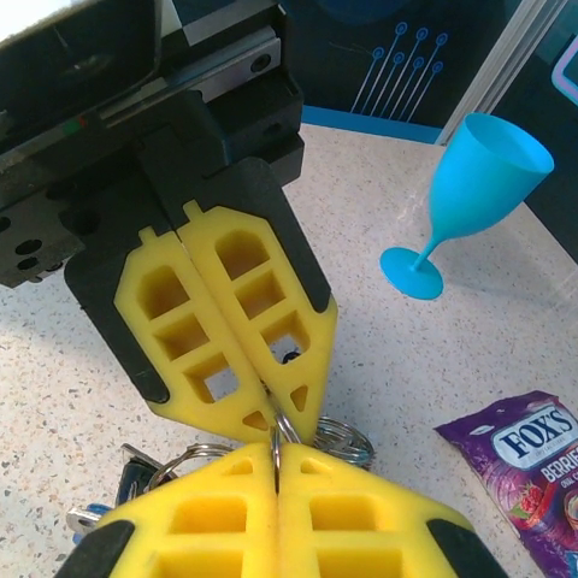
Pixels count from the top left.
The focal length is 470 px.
Q: Is the blue goblet closer to the image's left edge than to its right edge?
A: No.
Q: Scanning the photo bottom row first and moving up, which gets encountered earlier, the purple snack packet located at x=559, y=476 or the blue goblet?
A: The purple snack packet.
Q: Would the right arm have the shorter reach to the blue goblet, if arms stood at the photo's left and right edges?
A: Yes.
Q: The purple snack packet located at x=559, y=476 never gets reached by a sideways scan starting at the image centre if the scan goes which way, right or left?
A: Left.
